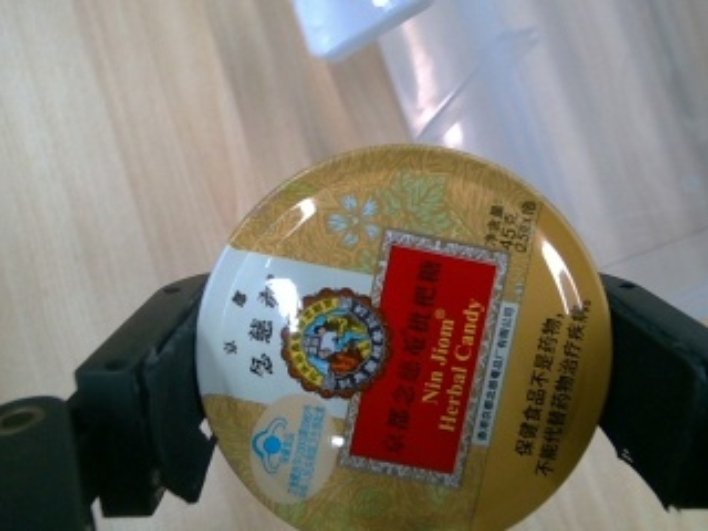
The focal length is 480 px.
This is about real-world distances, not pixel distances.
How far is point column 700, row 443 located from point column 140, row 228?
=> ~0.213 m
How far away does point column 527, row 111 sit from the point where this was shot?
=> ~0.252 m
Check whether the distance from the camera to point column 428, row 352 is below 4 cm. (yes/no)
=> No
